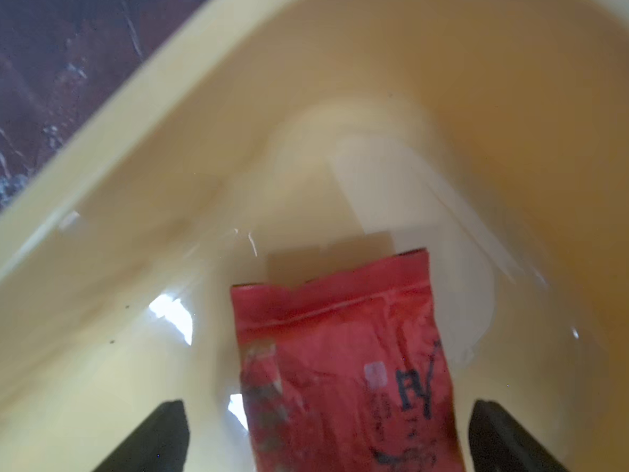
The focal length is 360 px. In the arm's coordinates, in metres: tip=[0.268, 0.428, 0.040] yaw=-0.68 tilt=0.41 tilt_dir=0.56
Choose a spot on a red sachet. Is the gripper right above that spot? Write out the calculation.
Red sachet: pixel (344, 374)
Where the gripper would land: (329, 419)
Gap right in the image ≈ 0.003 m
Gap up in the image ≈ 0.014 m
Image right, in the arm's axes = (cos(yaw), sin(yaw)) = (cos(-0.68), sin(-0.68)) = (0.778, -0.629)
Image up, in the arm's axes = (-sin(yaw), cos(yaw)) = (0.629, 0.778)
Move = gap right · image right + gap up · image up = 0.003 · (0.778, -0.629) + 0.014 · (0.629, 0.778) = (0.011, 0.009) m
Target = tip + move = (0.268, 0.428) + (0.011, 0.009) = (0.279, 0.437) m
Distance to move = √(0.011² + 0.009²) = 0.014 m
Lined up (within 0.02 m)? 0.014 < 0.02, so yes
